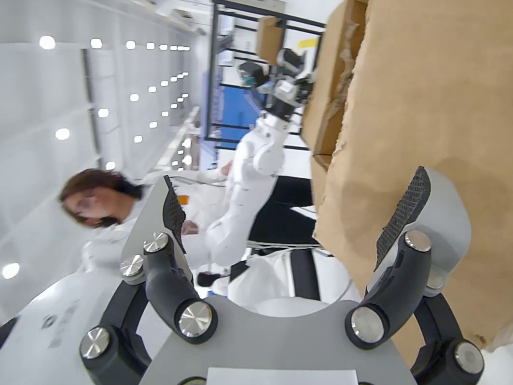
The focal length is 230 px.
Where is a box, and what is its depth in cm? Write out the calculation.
Pixel: (268, 35)
Endpoints: (266, 60), (271, 16)
Size in the image = sqrt((271 - 266)**2 + (60 - 16)**2) = 44 px
Actual size ~ 23.4 cm
Depth = focal length * actual size / size in the image = 230 * 23.4 / 44 = 122.3 cm
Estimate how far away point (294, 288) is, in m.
1.412
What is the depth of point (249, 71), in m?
0.427
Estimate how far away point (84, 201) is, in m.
0.810
